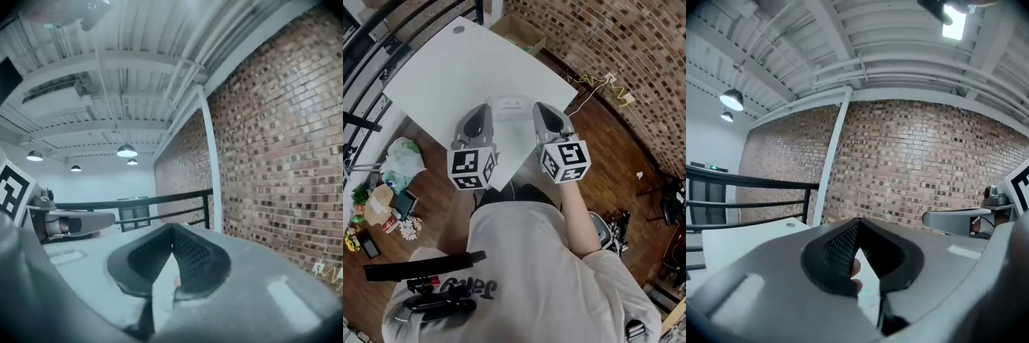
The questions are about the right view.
What's the depth to the surface at (x=828, y=193) (cm)? Round it. Answer in JSON.
Answer:
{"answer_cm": 134}
What's the depth to the brick wall at (x=926, y=161) (cm)? Round it. Answer in JSON.
Answer:
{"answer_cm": 101}
How far is the surface at (x=943, y=133) from me, looking through this camera (cm)? Round it. Answer in JSON.
Answer:
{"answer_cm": 98}
The surface at (x=835, y=194) or the surface at (x=825, y=128): which one is farther away from the camera? Answer in JSON.
Answer:
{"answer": "surface at (x=825, y=128)"}
Next, the distance between the brick wall at (x=926, y=161) and the surface at (x=943, y=133). [cm] Round it. Answer in JSON.
Answer:
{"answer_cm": 45}
I want to know how far the surface at (x=926, y=157) is from the surface at (x=825, y=128). [cm] Round it. Answer in JSON.
Answer:
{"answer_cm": 150}
What's the distance to the surface at (x=899, y=220) from the camera position (cm)? Round it. Answer in JSON.
Answer:
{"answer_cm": 101}
What distance is there between the surface at (x=828, y=193) and the surface at (x=939, y=123) (cm)? Round it. Answer in JSON.
Answer:
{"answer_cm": 173}
